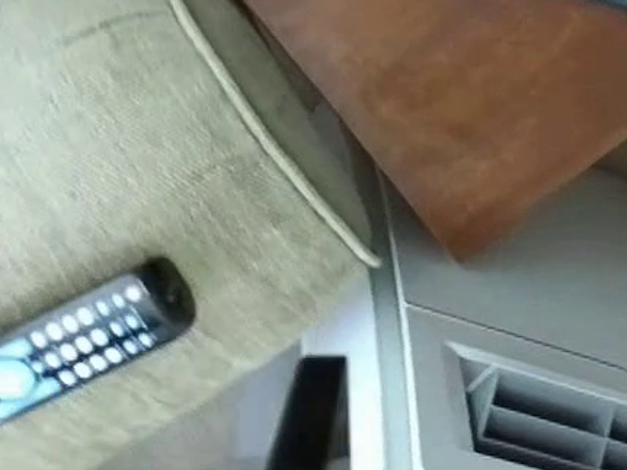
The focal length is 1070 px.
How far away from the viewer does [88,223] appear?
24.06 inches

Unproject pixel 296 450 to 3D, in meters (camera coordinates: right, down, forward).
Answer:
(-0.002, 0.026, 0.129)

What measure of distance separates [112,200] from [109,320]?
67 millimetres

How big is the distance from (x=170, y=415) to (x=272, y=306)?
4.20 inches

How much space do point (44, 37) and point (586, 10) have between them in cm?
35.5

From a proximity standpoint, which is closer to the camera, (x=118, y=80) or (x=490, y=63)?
(x=118, y=80)

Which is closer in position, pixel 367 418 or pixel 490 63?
pixel 367 418

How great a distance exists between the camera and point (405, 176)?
76.5 centimetres

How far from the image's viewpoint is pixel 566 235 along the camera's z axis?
1.011 metres

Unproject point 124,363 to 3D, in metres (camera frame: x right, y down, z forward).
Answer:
(-0.105, 0.073, 0.619)

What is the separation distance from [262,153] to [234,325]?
109 millimetres

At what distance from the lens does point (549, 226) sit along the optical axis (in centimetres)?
101.8

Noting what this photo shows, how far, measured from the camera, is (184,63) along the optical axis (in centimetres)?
61.7

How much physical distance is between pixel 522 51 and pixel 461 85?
0.048 m

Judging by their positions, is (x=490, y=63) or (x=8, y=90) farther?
(x=490, y=63)

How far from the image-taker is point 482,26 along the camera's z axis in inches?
28.52

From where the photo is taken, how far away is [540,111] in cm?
75.1

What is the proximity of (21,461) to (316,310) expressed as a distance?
0.201m

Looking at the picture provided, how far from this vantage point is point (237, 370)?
68.7 cm

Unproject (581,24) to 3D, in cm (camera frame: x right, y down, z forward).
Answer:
(18.6, -14.7, 72.8)

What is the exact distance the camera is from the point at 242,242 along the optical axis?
0.624 meters
